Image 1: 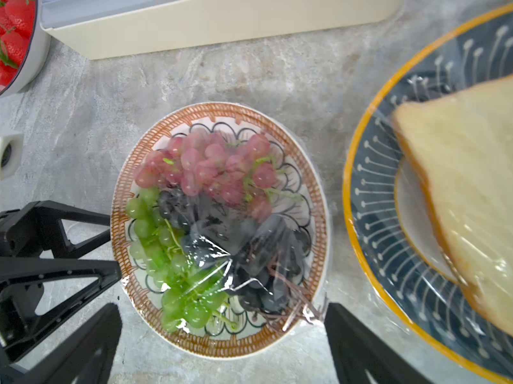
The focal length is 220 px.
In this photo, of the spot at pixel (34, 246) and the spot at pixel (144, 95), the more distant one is the spot at pixel (144, 95).
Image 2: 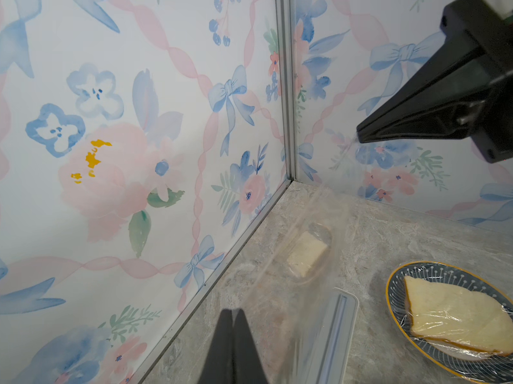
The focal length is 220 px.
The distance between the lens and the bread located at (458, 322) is 42 cm.
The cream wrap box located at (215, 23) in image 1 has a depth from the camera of 20 cm.
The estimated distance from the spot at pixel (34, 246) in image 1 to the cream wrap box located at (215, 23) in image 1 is 26 cm.
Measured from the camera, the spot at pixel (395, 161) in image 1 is 18 cm away.
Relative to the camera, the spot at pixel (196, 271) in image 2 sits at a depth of 56 cm.
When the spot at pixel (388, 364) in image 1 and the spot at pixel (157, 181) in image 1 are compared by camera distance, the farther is the spot at pixel (157, 181) in image 1.
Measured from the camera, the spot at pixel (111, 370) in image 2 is 40 cm away.
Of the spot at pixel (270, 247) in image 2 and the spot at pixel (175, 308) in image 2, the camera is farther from the spot at pixel (270, 247) in image 2.
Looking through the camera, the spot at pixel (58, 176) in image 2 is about 27 cm away.
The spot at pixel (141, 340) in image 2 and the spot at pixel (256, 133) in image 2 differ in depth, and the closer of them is the spot at pixel (141, 340) in image 2.
